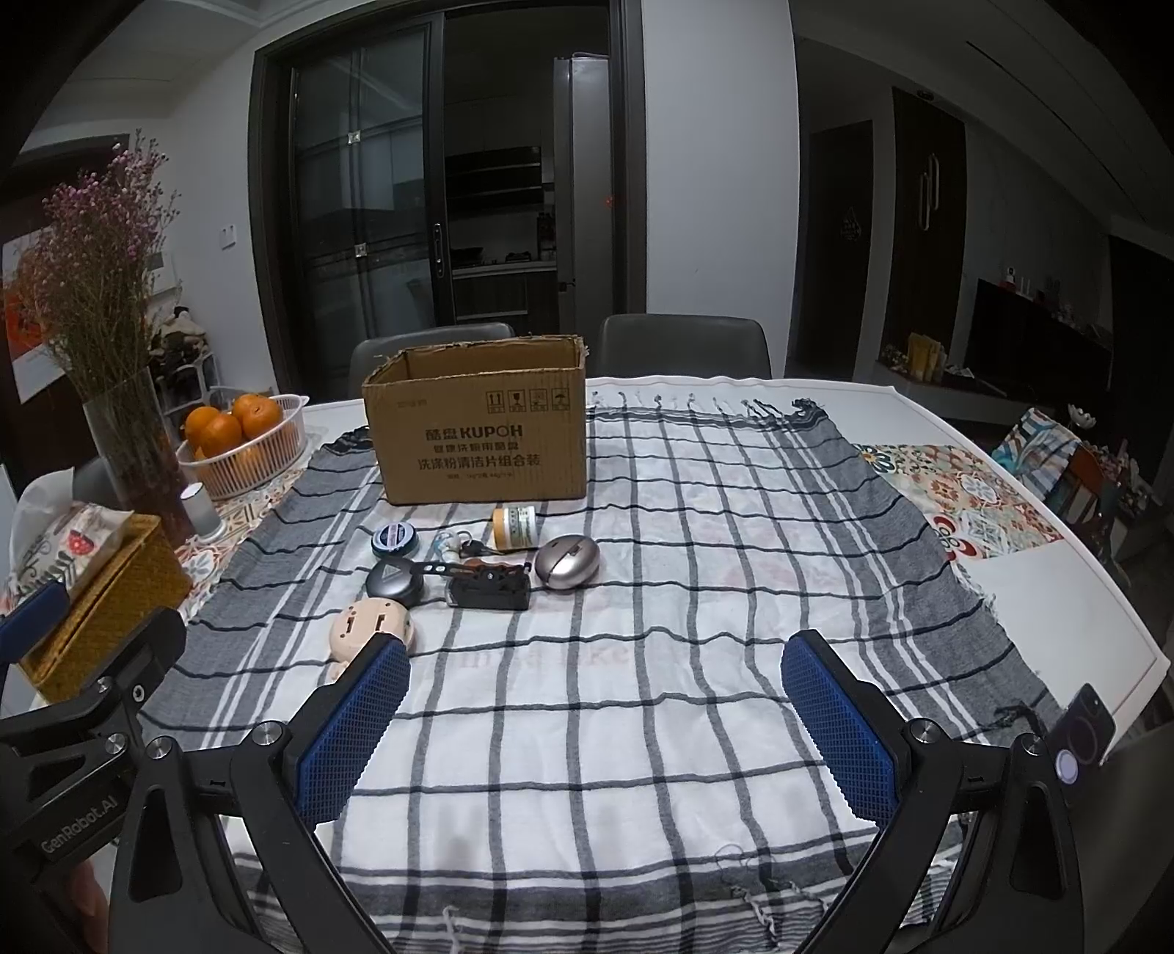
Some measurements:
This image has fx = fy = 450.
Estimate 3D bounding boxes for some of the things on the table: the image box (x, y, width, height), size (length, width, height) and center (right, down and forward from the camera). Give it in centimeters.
silver computer mouse: [533, 534, 67, 55], [5.5, 4.0, 3.0], [-1.7, 7.6, 38.0] cm

